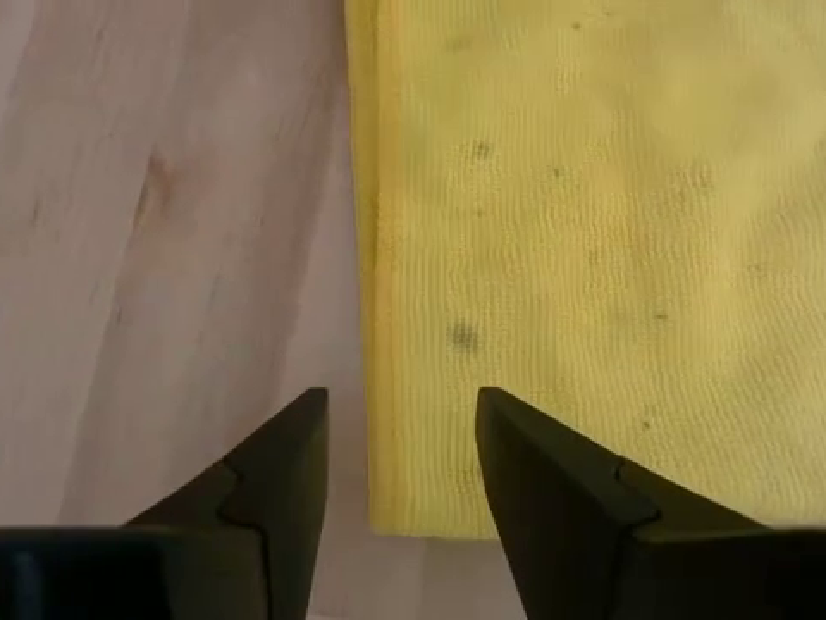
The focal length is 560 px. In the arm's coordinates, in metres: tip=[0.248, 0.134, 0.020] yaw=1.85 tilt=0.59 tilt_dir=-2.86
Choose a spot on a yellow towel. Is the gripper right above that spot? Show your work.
Yellow towel: at (635, 155)
Going straight down, the gripper lands at: (403, 415)
Offset right in the image: about 0.067 m
Offset up in the image: about 0.072 m
Image right, in the arm's axes = (cos(yaw), sin(yaw)) = (cos(1.85), sin(1.85)) = (-0.276, 0.961)
Image up, in the arm's axes = (-sin(yaw), cos(yaw)) = (-0.961, -0.276)
Move = offset right * image right + offset up * image up = 0.067 * (-0.276, 0.961) + 0.072 * (-0.961, -0.276) = (-0.088, 0.045) m
New position = tip + move = (0.248, 0.134) + (-0.088, 0.045) = (0.160, 0.179) m
Distance to move = sqrt((-0.088)^2 + 0.045^2) = 0.099 m
Lined up (within 0.02 m)? 0.099 >= 0.02, so no
